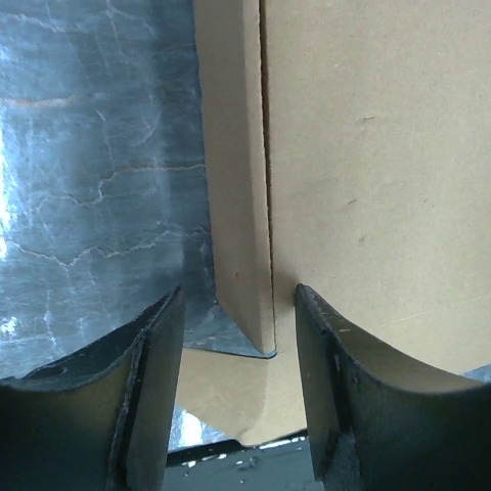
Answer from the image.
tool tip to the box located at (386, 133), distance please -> 8 cm.
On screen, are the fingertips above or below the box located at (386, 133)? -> Below.
